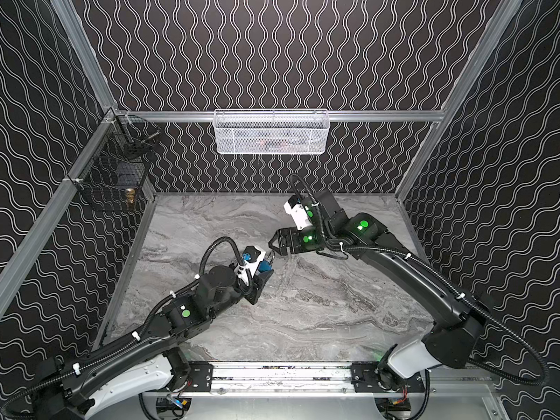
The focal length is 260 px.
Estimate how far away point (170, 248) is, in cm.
104.4
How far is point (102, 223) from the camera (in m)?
0.893
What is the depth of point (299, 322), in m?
0.863
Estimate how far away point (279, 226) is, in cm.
111.0
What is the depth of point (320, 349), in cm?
81.1
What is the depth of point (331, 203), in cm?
54.1
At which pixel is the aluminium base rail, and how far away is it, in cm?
(229, 379), 76.7 cm
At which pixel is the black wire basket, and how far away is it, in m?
(109, 178), 0.942 m
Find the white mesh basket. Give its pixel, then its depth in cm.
(309, 137), 88.3 cm
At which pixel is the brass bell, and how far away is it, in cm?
(129, 192), 82.1 cm
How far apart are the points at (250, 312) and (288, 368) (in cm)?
20.3
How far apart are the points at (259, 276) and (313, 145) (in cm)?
51.4
